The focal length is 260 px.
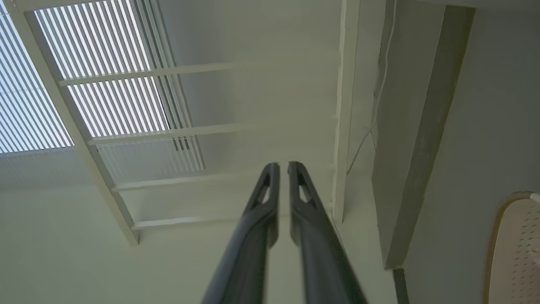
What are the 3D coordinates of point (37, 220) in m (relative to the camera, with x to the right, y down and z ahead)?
(-1.037, 0.304, 1.127)

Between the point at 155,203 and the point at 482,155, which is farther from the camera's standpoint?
the point at 155,203

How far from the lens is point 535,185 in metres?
0.436

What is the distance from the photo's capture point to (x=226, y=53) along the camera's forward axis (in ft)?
2.891

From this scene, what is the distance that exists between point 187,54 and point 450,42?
0.747 metres

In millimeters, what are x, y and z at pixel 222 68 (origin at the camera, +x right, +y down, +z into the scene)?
(-132, -236, 727)

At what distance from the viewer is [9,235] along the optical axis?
1108mm

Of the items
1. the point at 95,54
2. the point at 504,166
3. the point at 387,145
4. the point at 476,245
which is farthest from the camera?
the point at 387,145

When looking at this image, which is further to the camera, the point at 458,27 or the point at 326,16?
the point at 326,16

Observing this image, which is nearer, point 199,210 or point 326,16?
point 326,16

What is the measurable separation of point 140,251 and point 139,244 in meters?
0.028

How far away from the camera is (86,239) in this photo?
3.570ft

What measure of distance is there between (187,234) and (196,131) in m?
0.490

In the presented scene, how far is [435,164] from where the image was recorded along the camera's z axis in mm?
737

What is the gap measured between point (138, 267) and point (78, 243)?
11.74 inches

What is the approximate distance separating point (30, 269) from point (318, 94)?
4.605 ft

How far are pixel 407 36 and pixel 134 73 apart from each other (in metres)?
0.777

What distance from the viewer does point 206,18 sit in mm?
803

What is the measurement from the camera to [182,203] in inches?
42.65

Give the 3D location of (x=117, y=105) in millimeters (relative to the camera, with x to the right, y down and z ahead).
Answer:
(-491, -150, 827)

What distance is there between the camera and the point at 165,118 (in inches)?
34.34

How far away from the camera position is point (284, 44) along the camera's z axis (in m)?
0.883

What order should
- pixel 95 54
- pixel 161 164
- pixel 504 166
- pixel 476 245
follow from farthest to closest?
pixel 161 164, pixel 95 54, pixel 476 245, pixel 504 166
